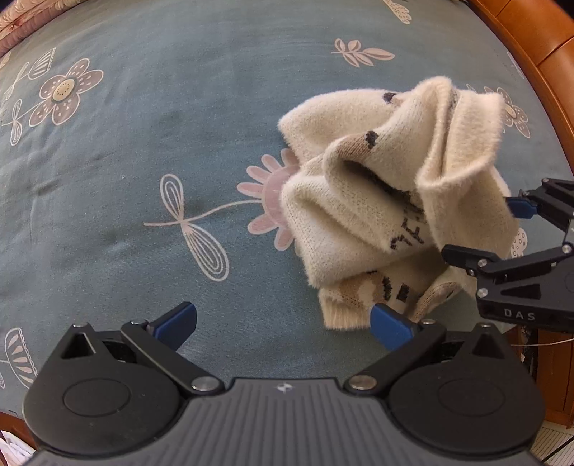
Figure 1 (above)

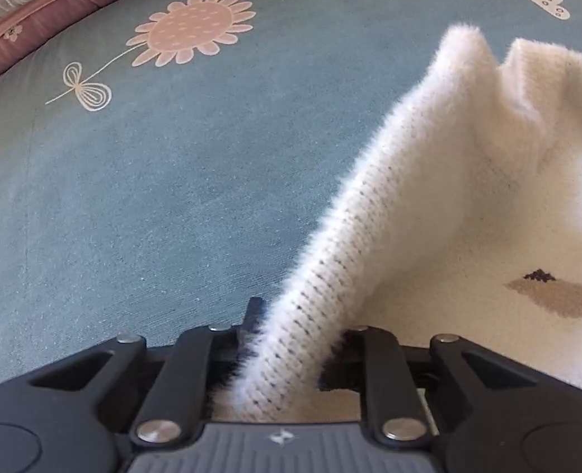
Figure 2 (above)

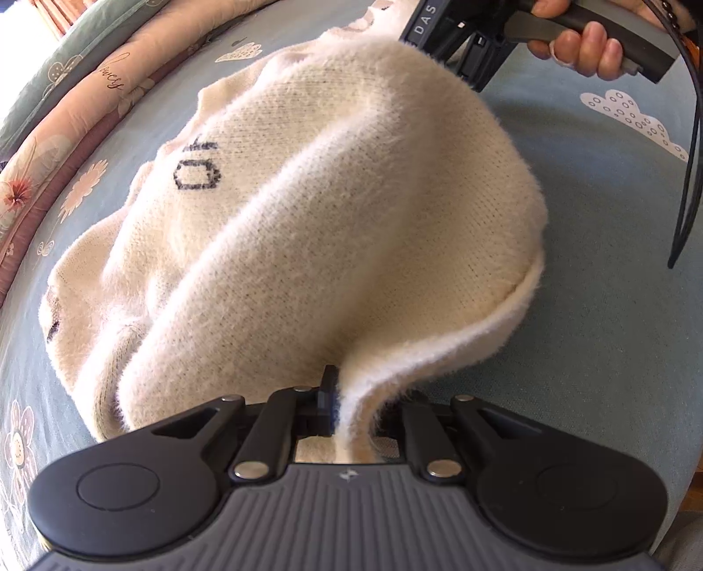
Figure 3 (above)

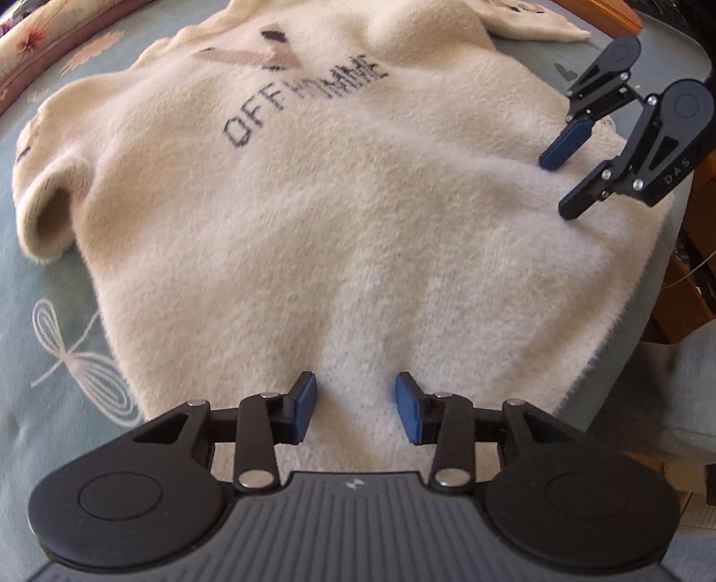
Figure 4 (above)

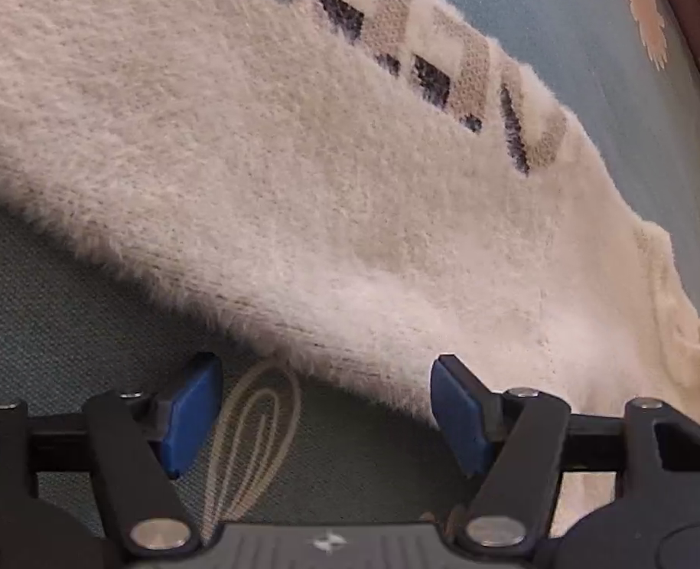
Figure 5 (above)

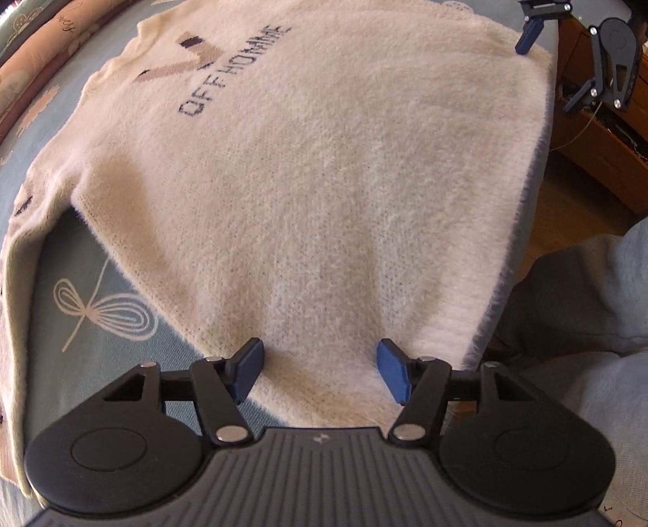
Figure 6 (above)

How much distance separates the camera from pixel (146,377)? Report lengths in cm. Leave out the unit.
8.2

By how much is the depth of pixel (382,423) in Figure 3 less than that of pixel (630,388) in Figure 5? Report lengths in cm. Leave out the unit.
22.0

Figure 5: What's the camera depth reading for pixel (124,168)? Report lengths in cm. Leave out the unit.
13.3

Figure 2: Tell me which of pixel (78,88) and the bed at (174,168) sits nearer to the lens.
bed at (174,168)

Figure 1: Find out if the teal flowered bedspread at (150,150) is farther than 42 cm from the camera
nope

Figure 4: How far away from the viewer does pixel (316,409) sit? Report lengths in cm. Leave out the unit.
15.5

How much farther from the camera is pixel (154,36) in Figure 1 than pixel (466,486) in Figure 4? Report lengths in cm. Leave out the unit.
27.7

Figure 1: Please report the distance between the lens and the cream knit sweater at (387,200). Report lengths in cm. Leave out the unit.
21.0

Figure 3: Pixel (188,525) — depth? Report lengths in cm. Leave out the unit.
4.4

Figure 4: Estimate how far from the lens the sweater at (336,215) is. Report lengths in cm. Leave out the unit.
18.7

